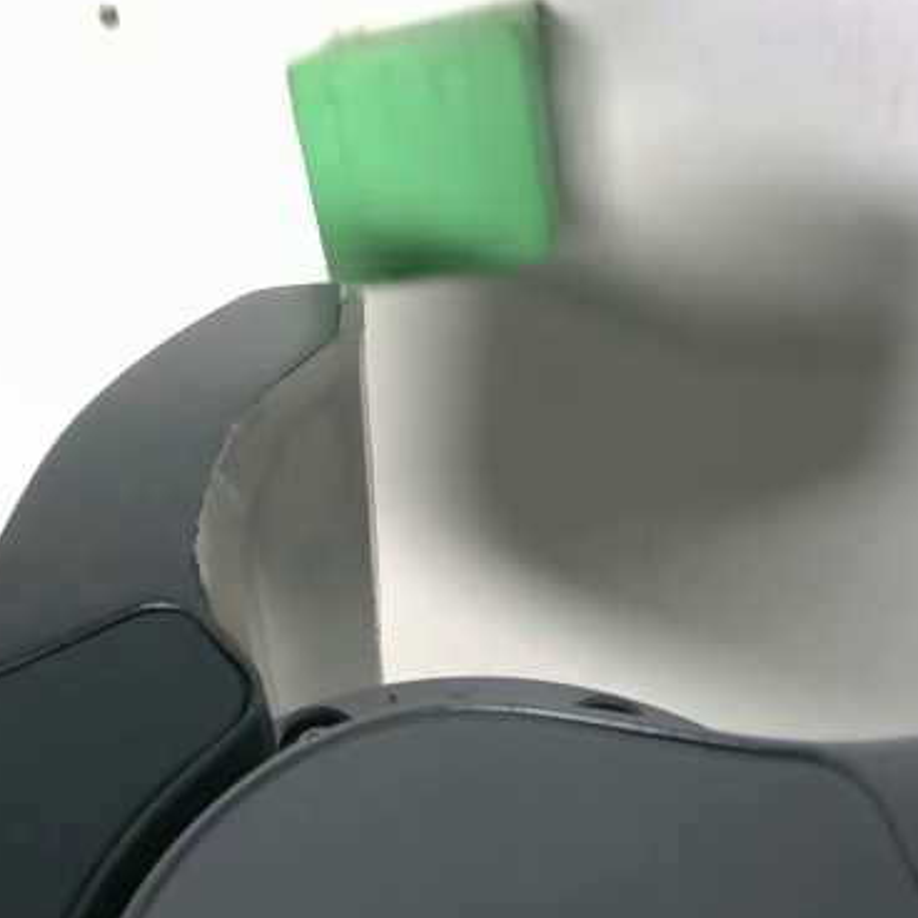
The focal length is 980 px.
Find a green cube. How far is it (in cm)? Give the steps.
Location: (422, 120)
Opposite edges: (413, 26), (448, 271)
Apparent size = sqrt((448 - 413)^2 + (271 - 26)^2) = 247 px
Real size ≈ 4.1 cm
Depth = focal length * real size / apparent size = 980 * 4.1 / 247 = 16.3 cm
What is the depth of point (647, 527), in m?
0.23
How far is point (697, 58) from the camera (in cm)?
18.1
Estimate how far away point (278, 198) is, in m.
0.21
